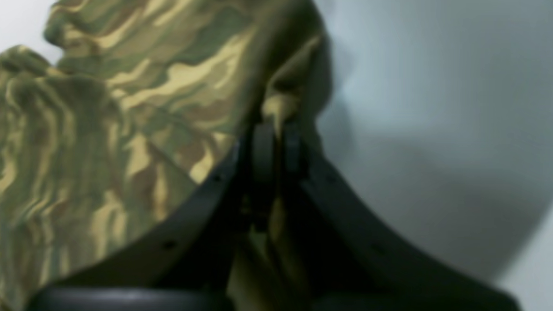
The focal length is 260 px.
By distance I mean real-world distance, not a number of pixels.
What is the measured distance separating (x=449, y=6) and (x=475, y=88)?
3.8 centimetres

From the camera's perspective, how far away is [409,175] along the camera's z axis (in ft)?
0.36

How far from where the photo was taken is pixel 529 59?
99 mm

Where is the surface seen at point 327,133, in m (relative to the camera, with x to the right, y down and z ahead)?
(0.025, -0.011, 0.126)

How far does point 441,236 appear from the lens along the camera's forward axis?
0.341 feet

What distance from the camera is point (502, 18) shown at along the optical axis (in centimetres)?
10.4

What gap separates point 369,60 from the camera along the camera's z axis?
0.403ft

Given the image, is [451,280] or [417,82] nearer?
[451,280]

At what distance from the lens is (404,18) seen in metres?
0.12

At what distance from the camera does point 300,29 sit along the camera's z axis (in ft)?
0.41

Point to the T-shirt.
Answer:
(89,129)

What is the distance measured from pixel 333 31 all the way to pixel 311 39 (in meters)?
0.01

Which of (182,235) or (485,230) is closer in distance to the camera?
(182,235)

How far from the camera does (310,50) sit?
0.410ft

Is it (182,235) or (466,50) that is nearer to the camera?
(182,235)

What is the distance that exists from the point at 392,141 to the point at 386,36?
5.0 centimetres

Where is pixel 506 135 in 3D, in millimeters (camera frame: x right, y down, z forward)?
(89, -8, 100)

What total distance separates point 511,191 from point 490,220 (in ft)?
0.04
